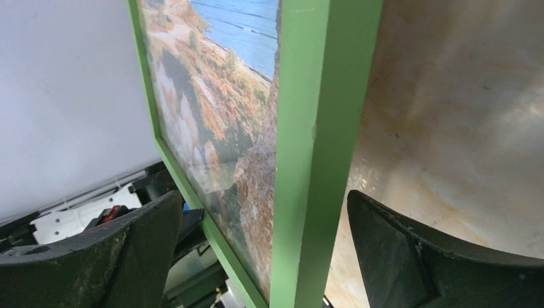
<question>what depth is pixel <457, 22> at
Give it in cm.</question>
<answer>approx. 10.0 centimeters</answer>
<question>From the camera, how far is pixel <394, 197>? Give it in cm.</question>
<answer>approx. 16.9 centimeters</answer>
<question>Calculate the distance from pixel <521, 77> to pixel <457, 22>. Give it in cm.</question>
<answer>approx. 2.9 centimeters</answer>
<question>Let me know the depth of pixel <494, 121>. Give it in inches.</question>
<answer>approx. 4.1 inches</answer>
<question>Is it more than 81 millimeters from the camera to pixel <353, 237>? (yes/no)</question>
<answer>yes</answer>
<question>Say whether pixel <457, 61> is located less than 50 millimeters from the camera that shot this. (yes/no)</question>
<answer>no</answer>
